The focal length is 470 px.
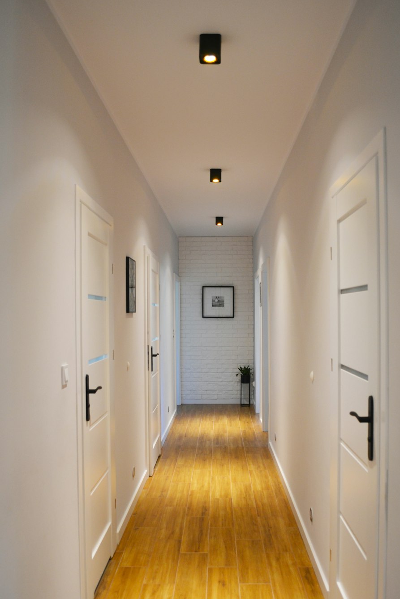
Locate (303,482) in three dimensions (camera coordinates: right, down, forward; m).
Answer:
(0.68, 1.20, 3.04)

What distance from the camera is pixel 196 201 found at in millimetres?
5442

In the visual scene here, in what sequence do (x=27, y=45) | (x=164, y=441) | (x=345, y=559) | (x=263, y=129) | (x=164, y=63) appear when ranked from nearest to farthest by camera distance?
(x=27, y=45) → (x=345, y=559) → (x=164, y=63) → (x=263, y=129) → (x=164, y=441)

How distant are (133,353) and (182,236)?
14.9 ft

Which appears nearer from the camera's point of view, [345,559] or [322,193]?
[345,559]

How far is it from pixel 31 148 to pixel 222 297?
636cm

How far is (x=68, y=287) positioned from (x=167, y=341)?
13.3 feet

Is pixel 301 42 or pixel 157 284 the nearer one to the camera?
pixel 301 42

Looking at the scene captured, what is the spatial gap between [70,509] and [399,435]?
1439 millimetres

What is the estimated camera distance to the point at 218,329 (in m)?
7.91

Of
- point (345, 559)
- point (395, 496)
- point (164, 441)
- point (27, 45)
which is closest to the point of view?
point (395, 496)

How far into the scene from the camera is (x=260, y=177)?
4.46 metres

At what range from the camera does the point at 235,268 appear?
7.95m

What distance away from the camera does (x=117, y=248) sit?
10.3 ft

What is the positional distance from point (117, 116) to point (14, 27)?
153 centimetres

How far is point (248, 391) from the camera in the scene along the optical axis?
7.63m

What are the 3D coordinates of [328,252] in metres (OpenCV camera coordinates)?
(0.64, -0.23, 2.35)

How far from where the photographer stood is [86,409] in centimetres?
228

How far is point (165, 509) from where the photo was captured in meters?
3.55

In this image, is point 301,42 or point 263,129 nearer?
point 301,42

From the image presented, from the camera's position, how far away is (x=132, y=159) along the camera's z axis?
12.4 feet

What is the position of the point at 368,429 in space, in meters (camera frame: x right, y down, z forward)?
(0.58, 0.45, 1.61)

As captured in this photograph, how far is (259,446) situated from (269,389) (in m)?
0.65
